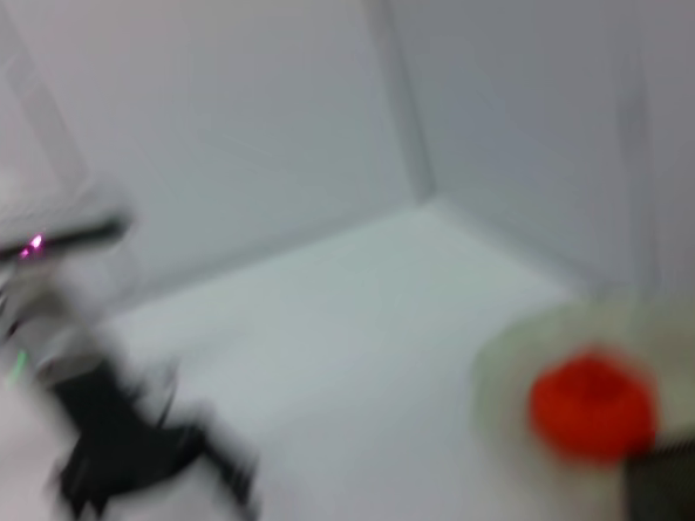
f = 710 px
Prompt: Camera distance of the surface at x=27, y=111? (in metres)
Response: ~0.761 metres

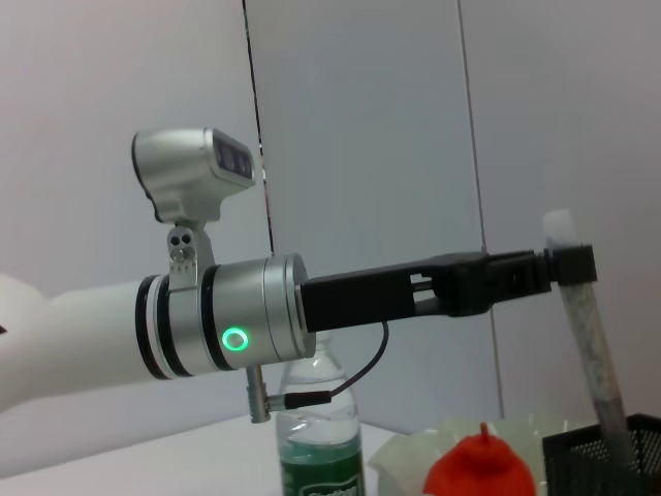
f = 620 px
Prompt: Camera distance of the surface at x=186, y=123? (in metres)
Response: ~0.864 metres

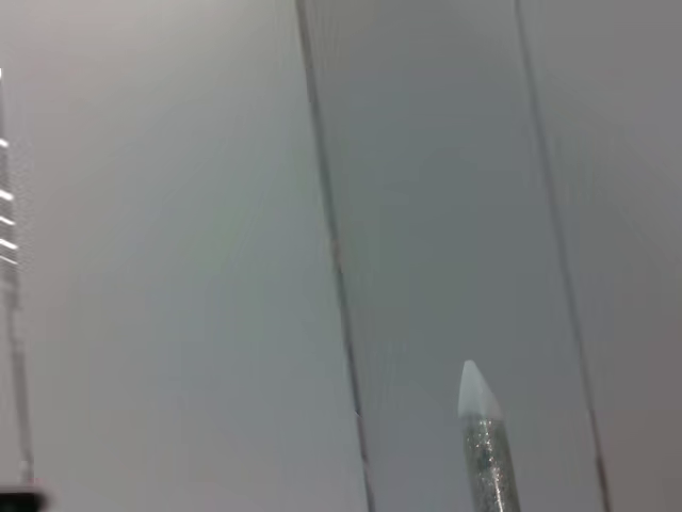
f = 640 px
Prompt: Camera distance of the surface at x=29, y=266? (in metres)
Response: ~0.737 metres

